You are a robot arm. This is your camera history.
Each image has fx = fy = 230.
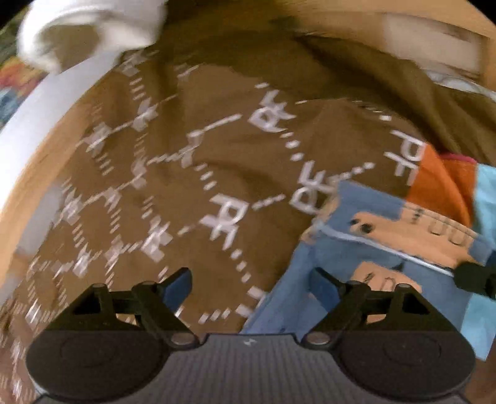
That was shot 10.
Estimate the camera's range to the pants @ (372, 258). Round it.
13 cm

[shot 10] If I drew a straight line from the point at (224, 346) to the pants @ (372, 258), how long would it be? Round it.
11 cm

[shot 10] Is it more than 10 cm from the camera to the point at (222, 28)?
Yep

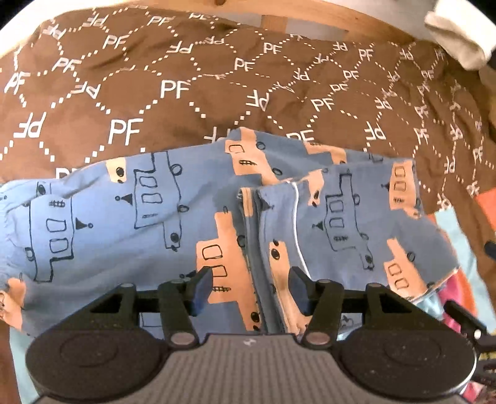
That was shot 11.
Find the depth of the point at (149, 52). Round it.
22 cm

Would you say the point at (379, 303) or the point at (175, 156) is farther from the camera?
The point at (175, 156)

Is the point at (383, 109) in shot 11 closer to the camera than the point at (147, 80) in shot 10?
Nope

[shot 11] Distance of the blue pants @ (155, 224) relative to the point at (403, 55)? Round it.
52 cm

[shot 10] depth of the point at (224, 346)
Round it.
5 cm

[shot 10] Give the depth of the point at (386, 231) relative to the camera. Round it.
12 cm

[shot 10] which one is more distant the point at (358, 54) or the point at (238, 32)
The point at (238, 32)

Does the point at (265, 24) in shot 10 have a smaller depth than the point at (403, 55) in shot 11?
Yep

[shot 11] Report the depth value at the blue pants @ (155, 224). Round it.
17 cm

